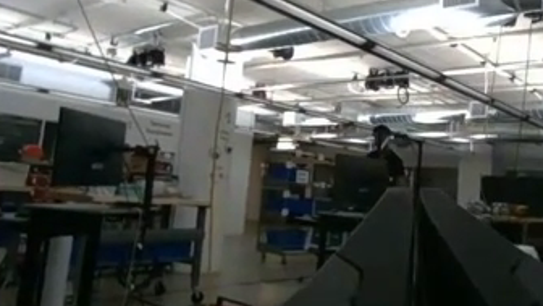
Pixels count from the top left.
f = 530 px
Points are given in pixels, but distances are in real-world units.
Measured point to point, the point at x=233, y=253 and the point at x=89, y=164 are 2.63 metres apart.
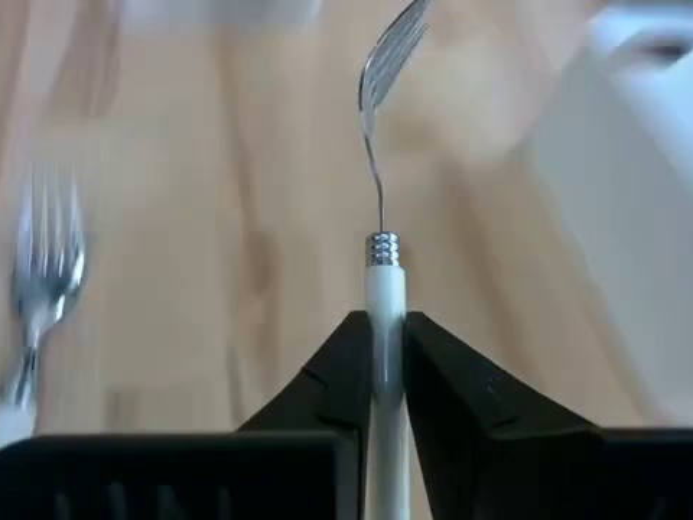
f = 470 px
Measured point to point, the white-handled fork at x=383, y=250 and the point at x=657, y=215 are 0.18 metres apart.
